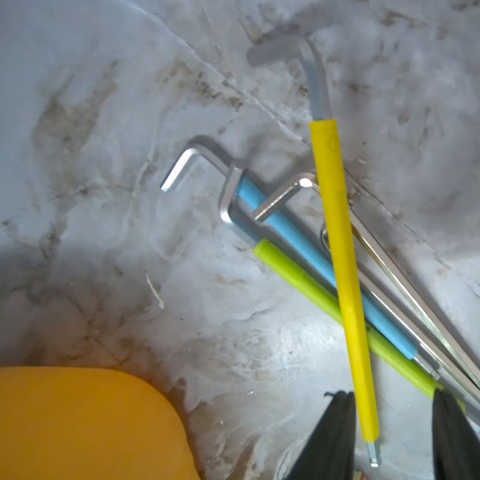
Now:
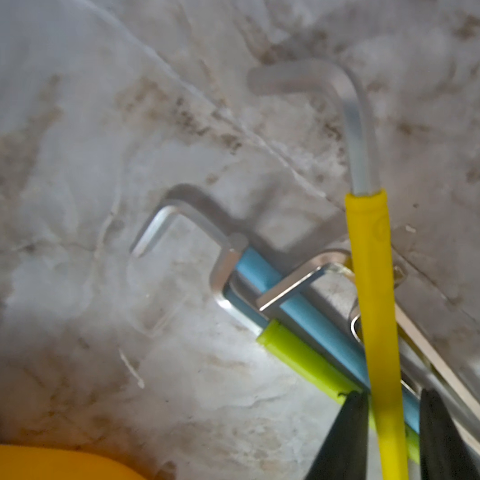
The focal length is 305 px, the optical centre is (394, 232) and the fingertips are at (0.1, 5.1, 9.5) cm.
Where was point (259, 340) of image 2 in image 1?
[255, 252]
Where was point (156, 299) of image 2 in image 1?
[177, 228]
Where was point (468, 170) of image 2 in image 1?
[398, 115]
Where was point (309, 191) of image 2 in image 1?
[289, 136]
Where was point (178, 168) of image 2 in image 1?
[197, 123]
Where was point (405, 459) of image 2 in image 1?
[367, 350]
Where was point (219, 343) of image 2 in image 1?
[224, 263]
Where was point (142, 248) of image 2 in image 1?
[169, 183]
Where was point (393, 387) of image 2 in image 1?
[351, 275]
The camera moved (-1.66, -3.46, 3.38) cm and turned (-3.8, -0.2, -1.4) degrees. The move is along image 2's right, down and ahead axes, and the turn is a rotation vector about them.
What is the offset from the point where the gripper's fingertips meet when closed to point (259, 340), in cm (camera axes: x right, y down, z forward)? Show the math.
Match in image 1: (255, 252)
Lens distortion: small
Without the rotation = (255, 252) rotated by (3.8, 0.2, 1.4) degrees = (256, 228)
Disparity in y = 228 - 340 = -112 px
Pixels from centre = 228 - 232 = -4 px
Depth = (focal length · move down - pixels from centre · move ahead) / disparity = (305 · (-3.46) - (-4) · 3.38) / (-112) = (-1055.3 - (-13.52)) / (-112) = -1041.78 / (-112) = 9.3 cm
Right of the camera ≈ -4.1 cm
Down from the camera ≈ 3.1 cm
Offset = (right, down, depth) - fingertips = (-4.1, 3.1, 9.3) - (0.1, 5.1, 9.5) = (-4.2, -2.0, -0.2) cm
Between the fingers? maybe
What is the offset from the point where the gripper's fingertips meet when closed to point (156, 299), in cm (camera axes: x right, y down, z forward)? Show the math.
Match in image 1: (177, 228)
Lens distortion: small
Without the rotation = (177, 228) rotated by (3.8, 0.2, 1.4) degrees = (178, 202)
Disparity in y = 202 - 299 = -97 px
Pixels from centre = 202 - 232 = -30 px
Depth = (focal length · move down - pixels from centre · move ahead) / disparity = (305 · (-3.46) - (-30) · 3.38) / (-97) = (-1055.3 - (-101.4)) / (-97) = -953.9 / (-97) = 9.8 cm
Right of the camera ≈ -7.6 cm
Down from the camera ≈ 2.0 cm
Offset = (right, down, depth) - fingertips = (-7.6, 2.0, 9.8) - (0.1, 5.1, 9.5) = (-7.7, -3.1, 0.3) cm
Between the fingers? no
